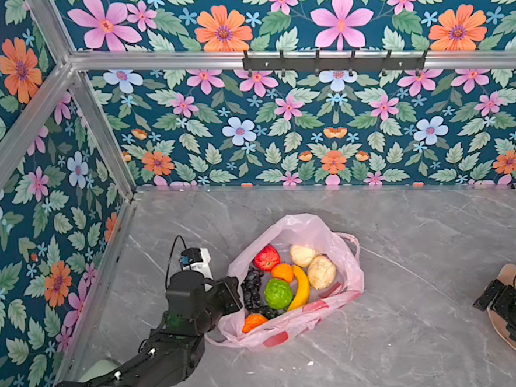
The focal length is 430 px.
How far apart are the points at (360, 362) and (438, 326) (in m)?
0.20
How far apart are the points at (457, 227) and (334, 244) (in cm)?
39.7
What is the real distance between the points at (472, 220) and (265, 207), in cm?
56.7
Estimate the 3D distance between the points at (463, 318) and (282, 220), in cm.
47.2
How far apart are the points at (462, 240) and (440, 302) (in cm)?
20.1
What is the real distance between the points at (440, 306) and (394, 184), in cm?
41.5
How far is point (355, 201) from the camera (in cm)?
121.8
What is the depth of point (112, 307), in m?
1.00
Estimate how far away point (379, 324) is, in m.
0.97
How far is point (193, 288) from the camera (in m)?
0.70
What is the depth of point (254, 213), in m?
1.18
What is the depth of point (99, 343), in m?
0.94
